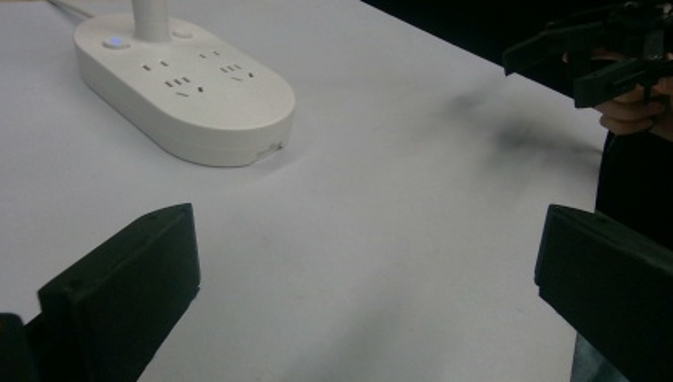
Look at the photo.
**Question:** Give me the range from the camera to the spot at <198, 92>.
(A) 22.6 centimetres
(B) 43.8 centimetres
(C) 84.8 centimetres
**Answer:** A

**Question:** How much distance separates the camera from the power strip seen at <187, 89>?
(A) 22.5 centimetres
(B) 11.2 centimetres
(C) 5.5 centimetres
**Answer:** A

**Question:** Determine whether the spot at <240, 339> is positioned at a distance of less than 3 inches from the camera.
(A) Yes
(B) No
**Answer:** B

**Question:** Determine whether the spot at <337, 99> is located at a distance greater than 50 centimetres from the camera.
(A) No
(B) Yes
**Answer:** A

